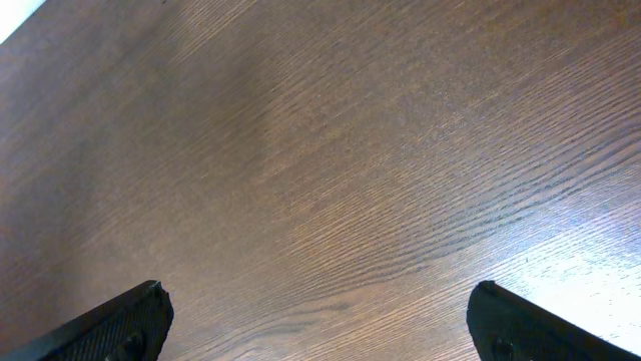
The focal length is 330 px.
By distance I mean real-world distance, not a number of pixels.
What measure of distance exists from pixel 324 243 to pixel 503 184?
6.08 inches

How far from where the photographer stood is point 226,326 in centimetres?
31.5

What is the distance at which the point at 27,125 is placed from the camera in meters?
0.360

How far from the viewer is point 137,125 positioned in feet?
1.073

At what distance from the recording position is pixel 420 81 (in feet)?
0.866

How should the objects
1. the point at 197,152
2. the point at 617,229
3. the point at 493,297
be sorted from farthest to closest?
the point at 197,152, the point at 617,229, the point at 493,297

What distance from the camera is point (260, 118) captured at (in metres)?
0.297

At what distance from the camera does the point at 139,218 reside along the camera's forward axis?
332 mm

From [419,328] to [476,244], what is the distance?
87 millimetres

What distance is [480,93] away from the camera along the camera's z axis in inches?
10.02

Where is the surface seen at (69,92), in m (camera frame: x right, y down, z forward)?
(-0.266, -0.093, 0.344)

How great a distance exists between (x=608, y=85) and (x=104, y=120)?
1.464 feet

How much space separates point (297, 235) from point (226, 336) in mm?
127

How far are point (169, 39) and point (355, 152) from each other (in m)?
0.212

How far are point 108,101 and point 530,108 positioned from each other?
0.390m

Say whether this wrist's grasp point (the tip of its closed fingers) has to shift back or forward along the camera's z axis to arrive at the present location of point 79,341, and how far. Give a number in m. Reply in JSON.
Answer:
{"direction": "back", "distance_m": 0.033}

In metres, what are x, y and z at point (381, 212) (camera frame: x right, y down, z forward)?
(0.054, 0.028, 0.277)

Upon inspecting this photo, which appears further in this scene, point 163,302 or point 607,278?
point 607,278

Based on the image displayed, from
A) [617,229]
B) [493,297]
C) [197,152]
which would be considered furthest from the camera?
[197,152]

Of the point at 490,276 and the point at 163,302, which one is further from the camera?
the point at 490,276

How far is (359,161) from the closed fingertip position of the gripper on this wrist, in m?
0.194

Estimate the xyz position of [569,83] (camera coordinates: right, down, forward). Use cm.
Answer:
(18.8, -7.2, 24.1)

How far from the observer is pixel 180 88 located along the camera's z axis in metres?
0.314

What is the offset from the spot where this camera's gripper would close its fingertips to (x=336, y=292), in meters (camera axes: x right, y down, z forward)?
(0.017, 0.066, 0.195)

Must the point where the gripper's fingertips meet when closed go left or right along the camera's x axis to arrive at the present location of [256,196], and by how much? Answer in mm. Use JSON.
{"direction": "left", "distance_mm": 56}

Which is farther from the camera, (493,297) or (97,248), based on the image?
(97,248)

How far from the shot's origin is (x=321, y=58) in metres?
0.282
